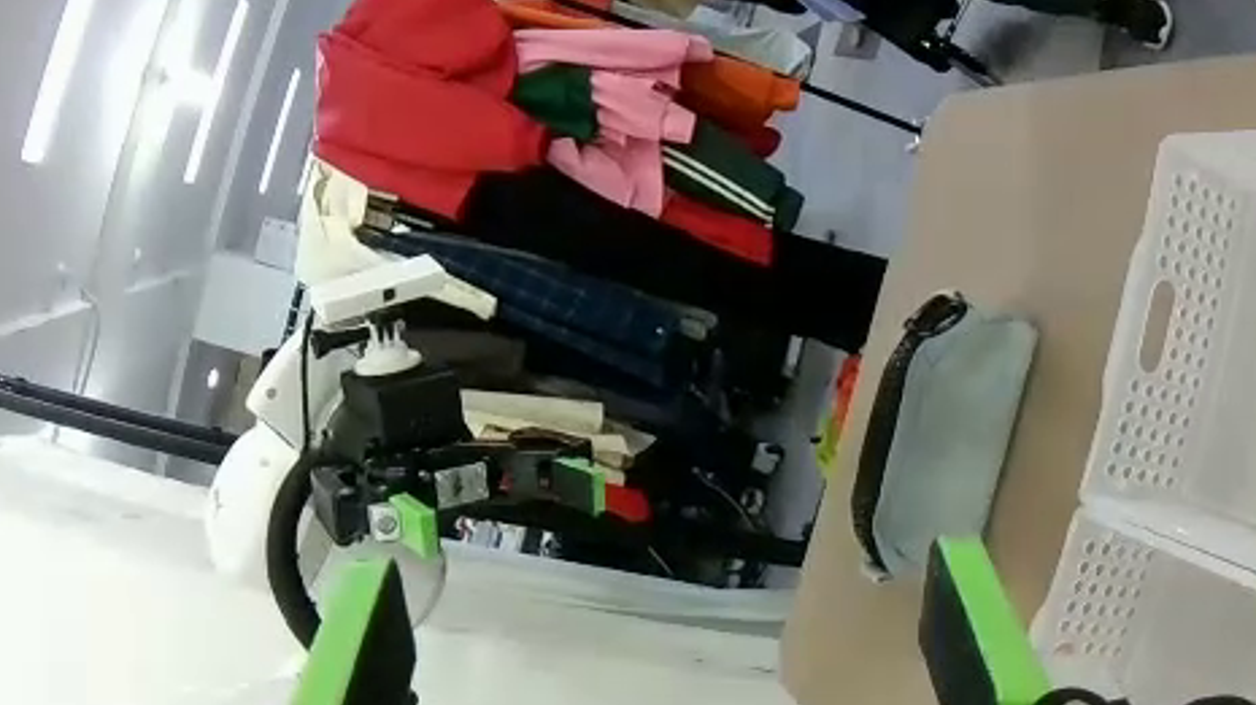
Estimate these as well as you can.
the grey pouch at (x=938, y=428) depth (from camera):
69.5cm
